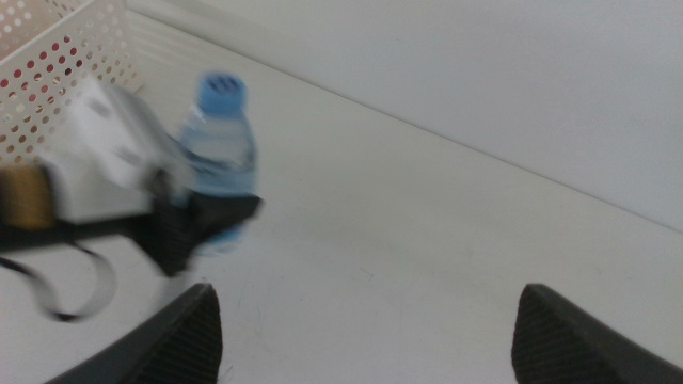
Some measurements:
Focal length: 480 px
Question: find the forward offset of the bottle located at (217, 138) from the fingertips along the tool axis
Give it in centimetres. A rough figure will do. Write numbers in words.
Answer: twenty-three centimetres

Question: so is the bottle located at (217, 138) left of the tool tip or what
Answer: yes

